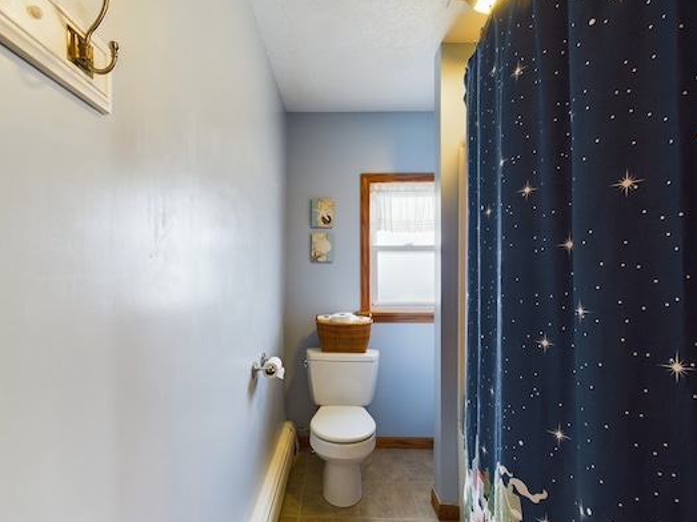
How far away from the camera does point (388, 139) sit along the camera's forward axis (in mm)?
2562

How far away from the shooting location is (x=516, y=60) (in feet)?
2.96

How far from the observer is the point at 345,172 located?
8.40 ft

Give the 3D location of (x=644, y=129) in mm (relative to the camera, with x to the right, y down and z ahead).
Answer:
(487, -219, 601)

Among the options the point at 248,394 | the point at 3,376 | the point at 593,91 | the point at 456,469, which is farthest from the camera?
the point at 456,469

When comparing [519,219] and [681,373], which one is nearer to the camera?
[681,373]

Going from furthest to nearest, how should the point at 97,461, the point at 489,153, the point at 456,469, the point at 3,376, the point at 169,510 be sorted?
the point at 456,469
the point at 489,153
the point at 169,510
the point at 97,461
the point at 3,376

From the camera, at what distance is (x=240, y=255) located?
1.34 m

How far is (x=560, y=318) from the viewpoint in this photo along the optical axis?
0.80 m

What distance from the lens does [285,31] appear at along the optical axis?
1.67 m

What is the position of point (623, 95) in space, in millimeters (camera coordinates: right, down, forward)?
(468, -286, 620)

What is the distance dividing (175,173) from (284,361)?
195cm

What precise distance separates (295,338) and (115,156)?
211 cm

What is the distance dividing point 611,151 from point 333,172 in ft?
6.75

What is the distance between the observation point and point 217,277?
1072 mm

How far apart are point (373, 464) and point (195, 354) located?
1915 millimetres

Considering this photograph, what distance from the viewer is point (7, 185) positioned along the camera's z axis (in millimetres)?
377

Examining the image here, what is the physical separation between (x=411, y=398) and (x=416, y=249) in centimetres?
108

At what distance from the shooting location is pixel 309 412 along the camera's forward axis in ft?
8.42

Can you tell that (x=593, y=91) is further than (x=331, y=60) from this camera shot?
No

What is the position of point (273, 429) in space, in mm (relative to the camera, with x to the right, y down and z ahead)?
(-437, 967, 2026)

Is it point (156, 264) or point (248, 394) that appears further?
point (248, 394)

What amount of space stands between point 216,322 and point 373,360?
1.44 metres
